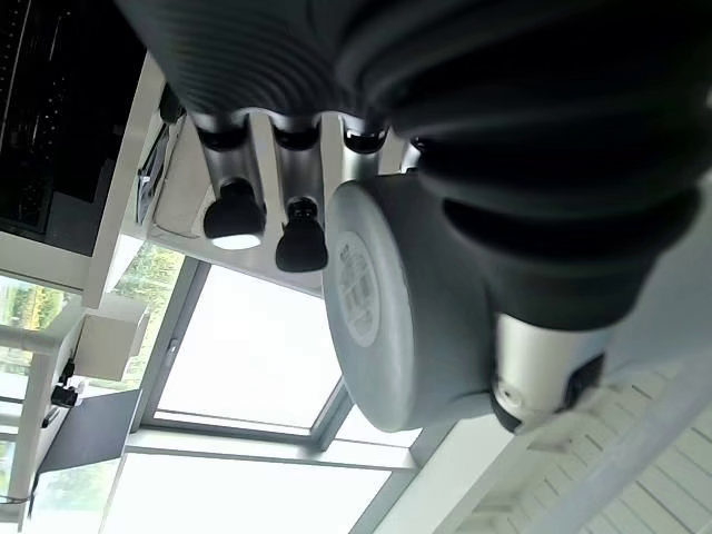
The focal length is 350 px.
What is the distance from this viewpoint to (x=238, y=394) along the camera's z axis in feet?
6.891

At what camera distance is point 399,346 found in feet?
0.315

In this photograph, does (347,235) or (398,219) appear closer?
(398,219)

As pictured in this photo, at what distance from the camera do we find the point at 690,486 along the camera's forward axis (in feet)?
6.150

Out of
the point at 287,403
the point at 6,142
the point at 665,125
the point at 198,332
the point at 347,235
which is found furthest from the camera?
the point at 287,403

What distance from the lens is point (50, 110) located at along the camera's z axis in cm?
62.5

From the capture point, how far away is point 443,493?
7.980 feet

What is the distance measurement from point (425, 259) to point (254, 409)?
2346 millimetres

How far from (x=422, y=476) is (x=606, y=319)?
2.988 meters

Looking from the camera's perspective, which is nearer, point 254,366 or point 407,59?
point 407,59

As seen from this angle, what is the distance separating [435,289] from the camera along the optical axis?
89 mm

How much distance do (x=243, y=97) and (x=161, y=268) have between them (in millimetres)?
1805

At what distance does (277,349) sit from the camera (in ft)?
6.700

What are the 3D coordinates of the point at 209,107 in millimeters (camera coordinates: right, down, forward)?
(-39, -47, 90)

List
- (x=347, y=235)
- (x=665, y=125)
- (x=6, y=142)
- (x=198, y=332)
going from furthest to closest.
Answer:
1. (x=198, y=332)
2. (x=6, y=142)
3. (x=347, y=235)
4. (x=665, y=125)

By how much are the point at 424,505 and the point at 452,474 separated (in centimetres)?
35.6

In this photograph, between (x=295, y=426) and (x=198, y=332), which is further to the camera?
(x=295, y=426)

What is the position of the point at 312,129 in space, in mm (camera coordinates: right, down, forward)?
(-16, -52, 115)

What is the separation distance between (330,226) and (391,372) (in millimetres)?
61

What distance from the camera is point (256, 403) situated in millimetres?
2174

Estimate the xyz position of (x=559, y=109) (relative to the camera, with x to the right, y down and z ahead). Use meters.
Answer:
(0.027, -0.024, 0.047)

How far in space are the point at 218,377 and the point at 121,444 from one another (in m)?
0.979

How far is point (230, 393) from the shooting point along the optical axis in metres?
2.079
